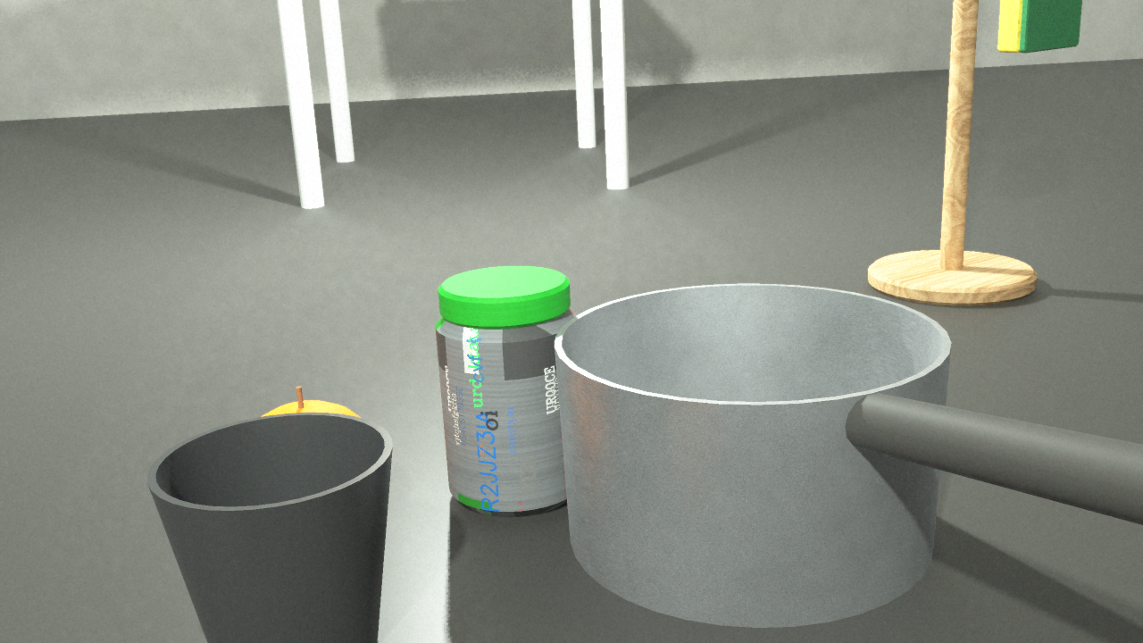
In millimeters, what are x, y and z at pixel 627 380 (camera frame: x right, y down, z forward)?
(28, 30, 557)

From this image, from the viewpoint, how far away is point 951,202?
0.865 meters

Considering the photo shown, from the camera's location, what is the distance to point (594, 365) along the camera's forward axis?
0.536 m

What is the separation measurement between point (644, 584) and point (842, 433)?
0.340 feet

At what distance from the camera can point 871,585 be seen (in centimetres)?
43.9

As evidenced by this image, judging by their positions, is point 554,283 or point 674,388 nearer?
point 554,283

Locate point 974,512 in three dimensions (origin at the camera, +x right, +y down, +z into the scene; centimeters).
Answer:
(18.9, 9.0, 51.8)

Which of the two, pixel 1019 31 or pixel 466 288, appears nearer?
pixel 466 288

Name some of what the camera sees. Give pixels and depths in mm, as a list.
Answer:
- cup (285, 546): 380 mm
- jar (503, 388): 509 mm

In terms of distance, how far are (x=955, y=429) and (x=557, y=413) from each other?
0.210 m

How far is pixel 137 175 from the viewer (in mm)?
1675

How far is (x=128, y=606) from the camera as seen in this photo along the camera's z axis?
47.1 centimetres

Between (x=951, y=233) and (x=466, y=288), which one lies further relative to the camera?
(x=951, y=233)

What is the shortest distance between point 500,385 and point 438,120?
1.773 m

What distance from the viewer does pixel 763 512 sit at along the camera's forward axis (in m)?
0.418

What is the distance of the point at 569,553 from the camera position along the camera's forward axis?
49.8cm

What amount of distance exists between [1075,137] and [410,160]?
3.235 ft

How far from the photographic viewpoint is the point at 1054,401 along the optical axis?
0.644 meters
